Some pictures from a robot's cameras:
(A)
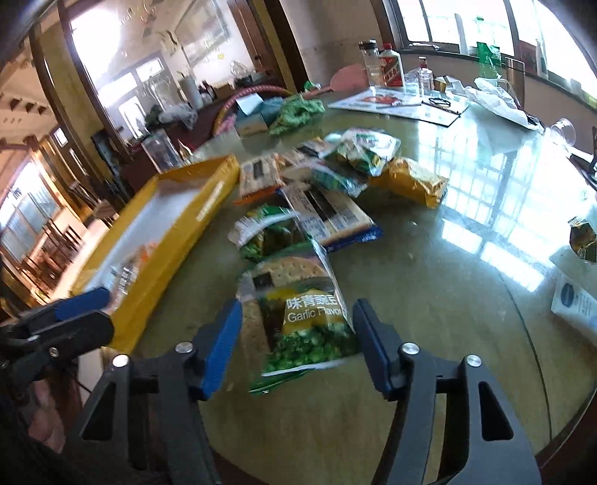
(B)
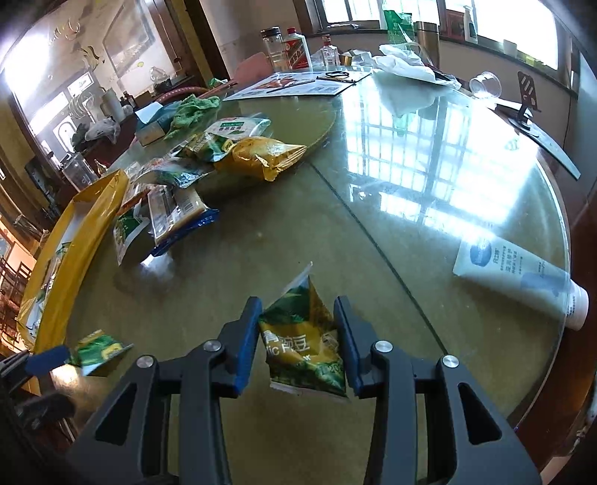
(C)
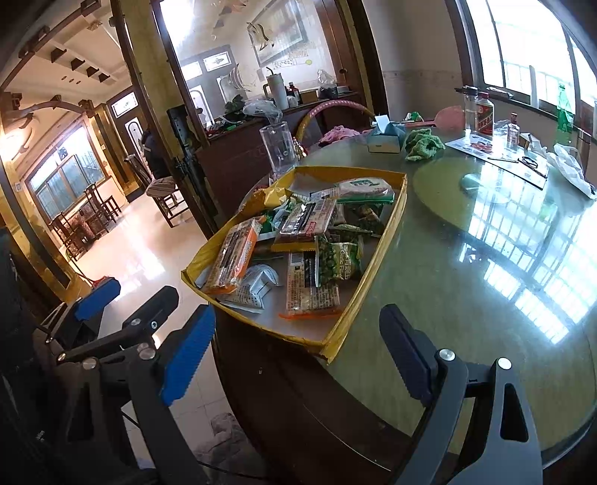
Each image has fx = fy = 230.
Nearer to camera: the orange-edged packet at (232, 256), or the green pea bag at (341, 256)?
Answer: The green pea bag
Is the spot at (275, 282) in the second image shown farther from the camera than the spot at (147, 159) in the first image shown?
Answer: No
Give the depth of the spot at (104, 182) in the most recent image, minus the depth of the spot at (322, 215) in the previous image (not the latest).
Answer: 3201 mm
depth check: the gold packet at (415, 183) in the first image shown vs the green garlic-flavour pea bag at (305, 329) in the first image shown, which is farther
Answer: The gold packet
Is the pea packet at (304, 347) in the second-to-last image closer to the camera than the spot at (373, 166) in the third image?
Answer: Yes
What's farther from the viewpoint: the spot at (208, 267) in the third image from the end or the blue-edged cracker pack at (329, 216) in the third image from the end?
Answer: The spot at (208, 267) in the third image from the end
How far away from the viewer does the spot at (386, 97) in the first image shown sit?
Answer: Roughly 478 mm
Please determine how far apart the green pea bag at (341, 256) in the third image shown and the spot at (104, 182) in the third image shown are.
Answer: Roughly 5319 mm
